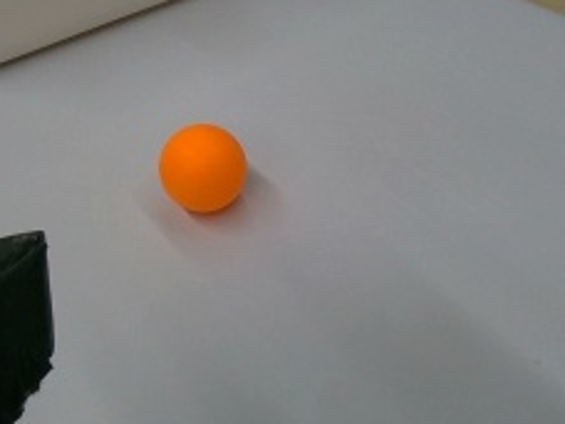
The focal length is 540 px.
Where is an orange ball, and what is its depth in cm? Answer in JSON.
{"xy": [204, 167], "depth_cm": 23.2}
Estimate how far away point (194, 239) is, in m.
0.246
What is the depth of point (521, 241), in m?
0.228
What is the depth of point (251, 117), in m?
0.301
